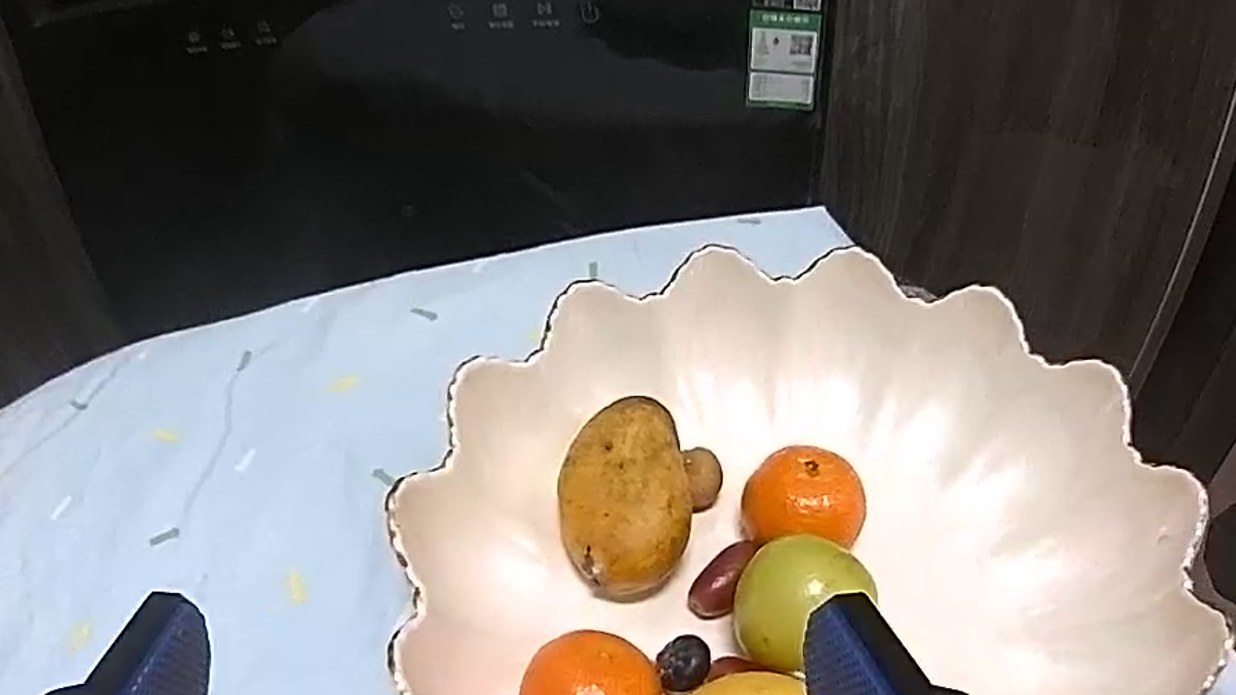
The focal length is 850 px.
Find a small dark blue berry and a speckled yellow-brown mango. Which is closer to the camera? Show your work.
Small dark blue berry: pixel (683, 661), depth ≈ 26.5 cm
Speckled yellow-brown mango: pixel (624, 495), depth ≈ 29.4 cm
Comparison: 26.5 < 29.4
Closer: small dark blue berry
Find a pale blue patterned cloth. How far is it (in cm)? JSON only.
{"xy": [186, 486], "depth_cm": 36.7}
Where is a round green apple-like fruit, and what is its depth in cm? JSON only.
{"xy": [786, 592], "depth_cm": 25.0}
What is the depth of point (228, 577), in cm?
33.0
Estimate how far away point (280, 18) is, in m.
0.510
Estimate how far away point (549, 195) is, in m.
0.578
